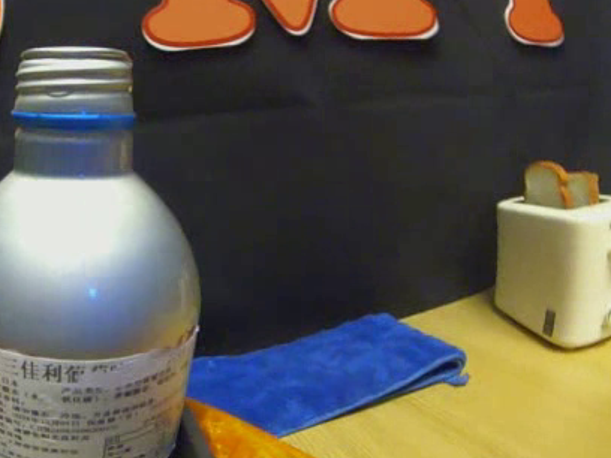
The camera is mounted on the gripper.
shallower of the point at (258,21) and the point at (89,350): The point at (89,350).
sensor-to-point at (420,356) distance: 445 mm.
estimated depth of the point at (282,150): 494 mm.
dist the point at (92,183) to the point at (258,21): 436 mm.
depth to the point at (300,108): 497 mm.
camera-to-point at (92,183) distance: 85 mm.
